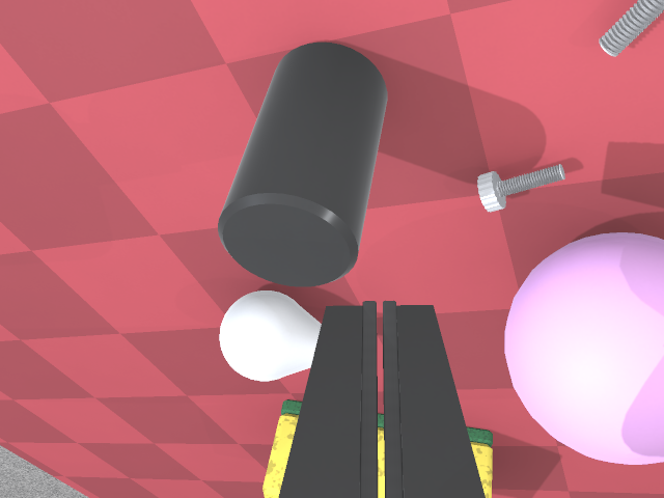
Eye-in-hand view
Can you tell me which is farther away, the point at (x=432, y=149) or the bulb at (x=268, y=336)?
the bulb at (x=268, y=336)
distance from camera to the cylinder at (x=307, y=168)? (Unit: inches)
roughly 4.5 in
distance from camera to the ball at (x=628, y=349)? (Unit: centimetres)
roughly 13.4 cm
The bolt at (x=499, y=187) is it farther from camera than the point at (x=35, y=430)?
no
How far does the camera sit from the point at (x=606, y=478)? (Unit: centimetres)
roughly 29.2 cm
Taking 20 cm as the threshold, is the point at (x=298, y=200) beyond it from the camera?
no
